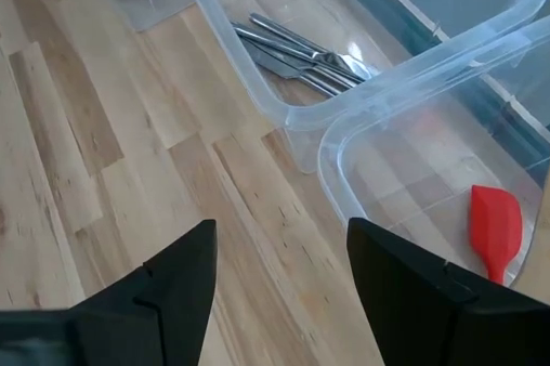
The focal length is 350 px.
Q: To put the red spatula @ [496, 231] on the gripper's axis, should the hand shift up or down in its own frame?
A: Down
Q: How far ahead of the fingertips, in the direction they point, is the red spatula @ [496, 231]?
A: Around 15.6 cm
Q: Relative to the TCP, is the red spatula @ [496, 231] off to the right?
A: Yes
